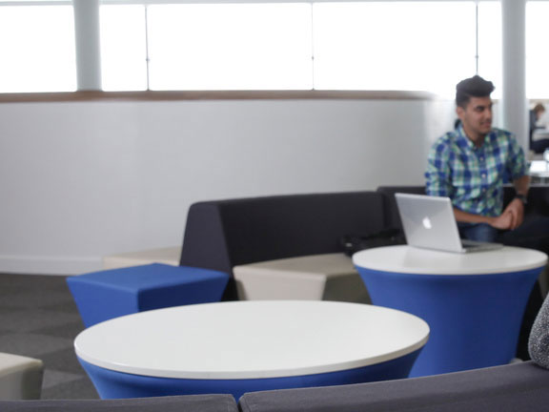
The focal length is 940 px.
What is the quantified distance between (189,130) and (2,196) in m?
1.48

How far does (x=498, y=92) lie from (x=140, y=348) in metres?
11.1

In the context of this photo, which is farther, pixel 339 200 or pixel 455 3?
pixel 455 3

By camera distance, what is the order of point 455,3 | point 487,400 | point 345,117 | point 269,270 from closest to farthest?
1. point 487,400
2. point 269,270
3. point 345,117
4. point 455,3

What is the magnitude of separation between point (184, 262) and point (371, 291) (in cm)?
133

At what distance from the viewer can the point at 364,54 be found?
46.0 ft

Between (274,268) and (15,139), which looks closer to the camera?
(274,268)

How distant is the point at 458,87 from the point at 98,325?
8.04ft

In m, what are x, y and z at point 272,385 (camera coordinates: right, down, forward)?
(0.00, 0.36, 1.93)

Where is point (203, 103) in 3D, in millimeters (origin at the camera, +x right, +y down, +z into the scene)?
(-466, -689, 6491)

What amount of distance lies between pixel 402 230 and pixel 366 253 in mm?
798

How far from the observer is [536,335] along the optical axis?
1.29 metres

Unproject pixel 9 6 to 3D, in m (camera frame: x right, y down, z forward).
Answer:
(-3.80, -2.91, 14.48)

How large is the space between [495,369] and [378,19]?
12988 mm

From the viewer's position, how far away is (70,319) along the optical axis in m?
5.25

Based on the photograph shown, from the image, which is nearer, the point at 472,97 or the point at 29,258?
the point at 472,97

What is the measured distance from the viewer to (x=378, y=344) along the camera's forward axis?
7.00 feet

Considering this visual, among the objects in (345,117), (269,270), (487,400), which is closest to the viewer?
(487,400)

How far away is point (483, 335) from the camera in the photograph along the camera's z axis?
11.2ft

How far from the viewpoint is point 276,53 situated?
14214 millimetres

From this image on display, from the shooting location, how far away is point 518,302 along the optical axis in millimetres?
3466

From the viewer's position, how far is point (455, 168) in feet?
14.5

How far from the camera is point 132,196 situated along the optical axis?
21.6 ft
